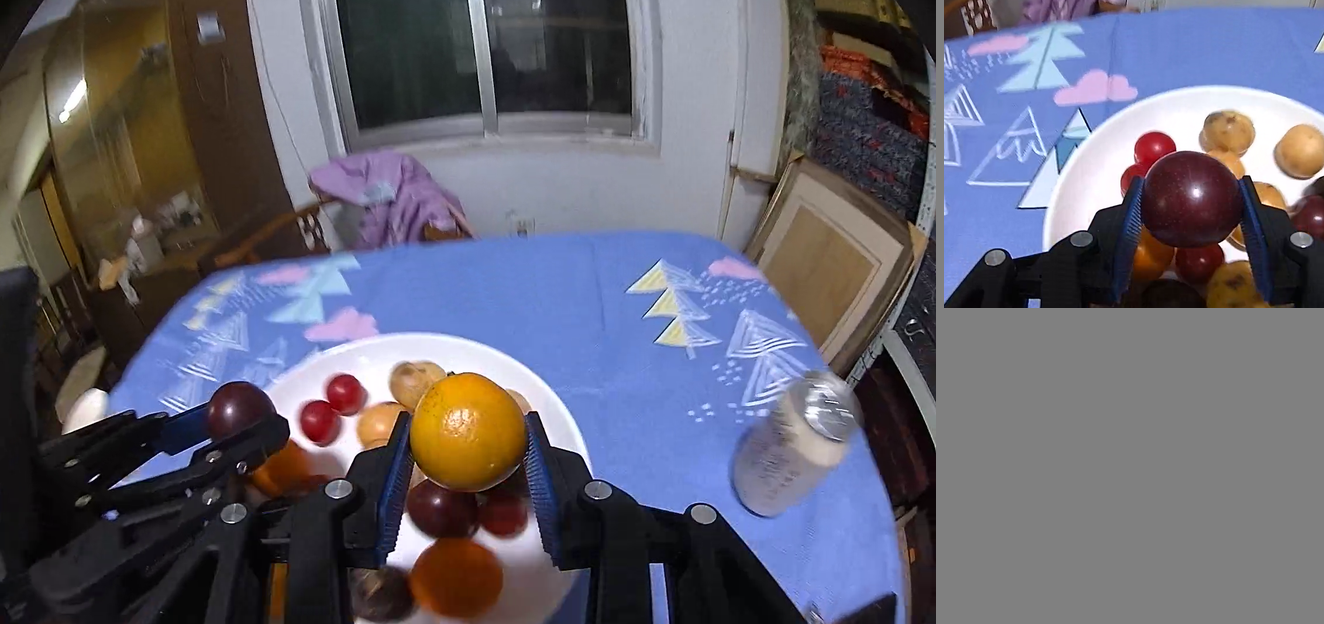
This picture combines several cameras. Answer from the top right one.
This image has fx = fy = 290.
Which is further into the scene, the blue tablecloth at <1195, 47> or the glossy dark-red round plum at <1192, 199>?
The blue tablecloth lies farther out.

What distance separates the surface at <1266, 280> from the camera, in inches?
Looks like 2.7 in.

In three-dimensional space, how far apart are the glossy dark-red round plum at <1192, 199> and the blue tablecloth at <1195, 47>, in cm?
Looks like 28.4 cm.

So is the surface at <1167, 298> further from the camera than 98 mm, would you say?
Yes

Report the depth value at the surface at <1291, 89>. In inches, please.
Around 11.4 in.

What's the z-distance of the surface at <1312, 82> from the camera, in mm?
Somewhere near 295 mm.

